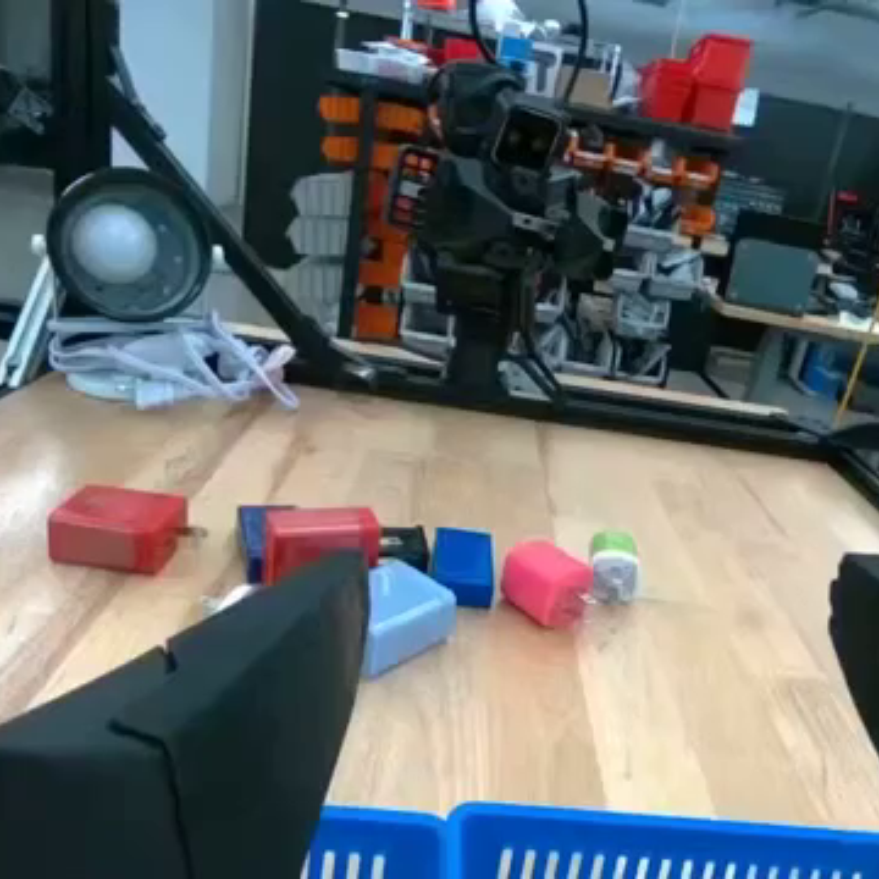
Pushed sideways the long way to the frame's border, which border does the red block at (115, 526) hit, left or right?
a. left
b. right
b

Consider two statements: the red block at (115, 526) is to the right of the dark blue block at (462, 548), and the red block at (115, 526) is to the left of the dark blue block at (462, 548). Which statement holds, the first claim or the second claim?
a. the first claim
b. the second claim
b

